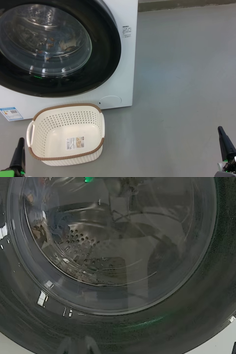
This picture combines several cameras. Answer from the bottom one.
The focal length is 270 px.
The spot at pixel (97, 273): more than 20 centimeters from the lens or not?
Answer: yes
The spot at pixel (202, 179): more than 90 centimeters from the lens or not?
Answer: no
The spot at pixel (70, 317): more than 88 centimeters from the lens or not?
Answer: no
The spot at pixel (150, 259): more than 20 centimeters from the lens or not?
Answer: yes
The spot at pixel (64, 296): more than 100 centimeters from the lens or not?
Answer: no
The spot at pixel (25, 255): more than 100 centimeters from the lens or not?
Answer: no
